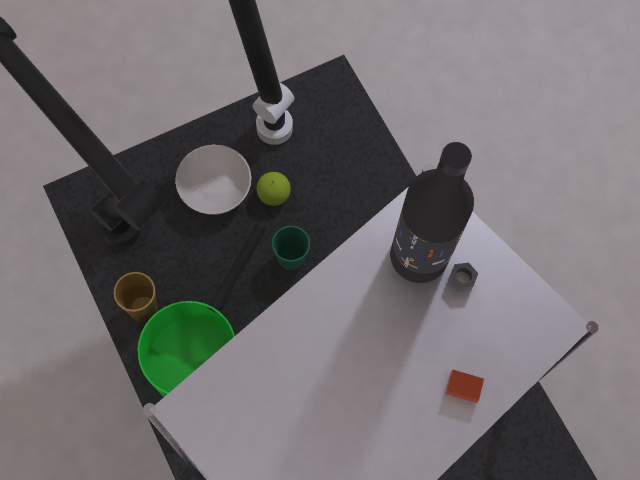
range to pixel (x=149, y=468): 7.8 feet.
line length the cup at (x=136, y=296) to the block at (x=464, y=386): 2.6 feet.
distant one of the block at (x=464, y=386), pixel (x=109, y=204): Pixel (x=109, y=204).
farther from camera (the cup at (x=136, y=296) vs pixel (x=593, y=166)): Pixel (x=593, y=166).
3D distance between pixel (x=149, y=468) and the bowl at (x=213, y=179): 3.0 feet.
Euclidean distance pixel (x=153, y=329) to pixel (x=330, y=372): 2.0 feet.
pixel (x=629, y=211) → pixel (x=593, y=166) length: 0.5 feet.
the bowl at (x=213, y=179) depth estimate: 6.1 feet.
